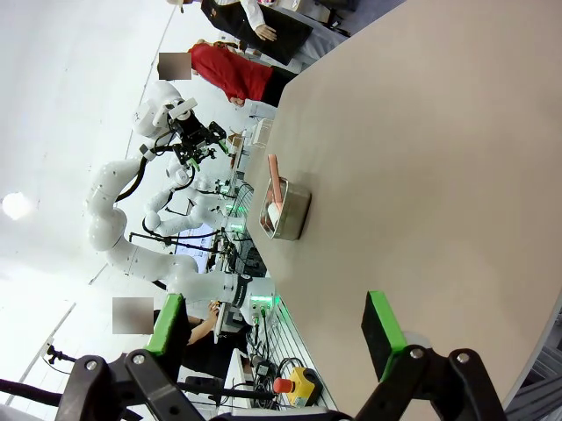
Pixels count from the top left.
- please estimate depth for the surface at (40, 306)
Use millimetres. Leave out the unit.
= 3106
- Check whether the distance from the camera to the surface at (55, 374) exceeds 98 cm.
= Yes.
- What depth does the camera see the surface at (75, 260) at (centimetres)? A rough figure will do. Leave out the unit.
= 412
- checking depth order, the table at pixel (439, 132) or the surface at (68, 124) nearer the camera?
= table at pixel (439, 132)
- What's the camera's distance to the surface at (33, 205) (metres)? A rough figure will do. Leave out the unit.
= 3.74
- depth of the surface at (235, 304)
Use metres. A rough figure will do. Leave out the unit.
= 1.14
